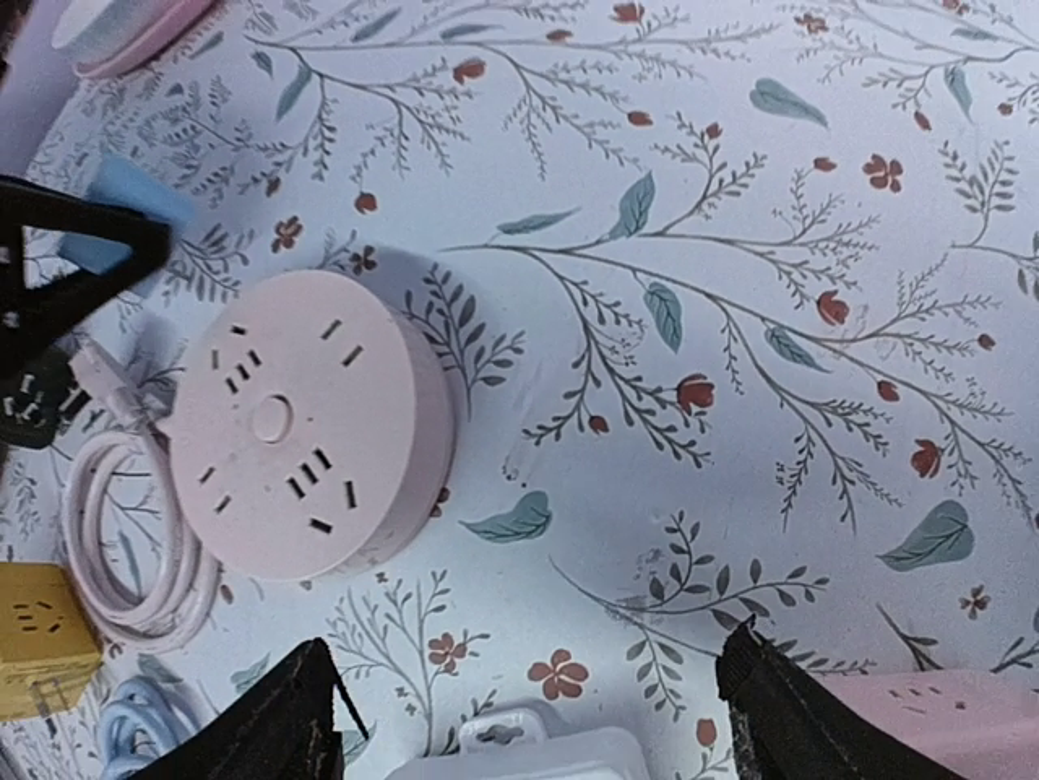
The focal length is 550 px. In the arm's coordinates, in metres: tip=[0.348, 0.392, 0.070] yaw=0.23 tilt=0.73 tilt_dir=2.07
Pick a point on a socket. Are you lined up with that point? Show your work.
Socket: at (312, 426)
Spot straight below the gripper: (579, 617)
Error right in the picture ≈ -0.072 m
Error up in the picture ≈ 0.056 m
Picture right, in the arm's axes = (cos(yaw), sin(yaw)) = (cos(0.23), sin(0.23)) = (0.974, 0.228)
Picture up, in the arm's axes = (-sin(yaw), cos(yaw)) = (-0.228, 0.974)
Move = error right × picture right + error up × picture up = -0.072 × (0.974, 0.228) + 0.056 × (-0.228, 0.974) = (-0.083, 0.038) m
Goal = tip + move = (0.348, 0.392) + (-0.083, 0.038) = (0.265, 0.430) m
Length of the move = √((-0.083)² + 0.038²) = 0.091 m
Lined up (within 0.02 m)? 0.091 ≥ 0.02, so no
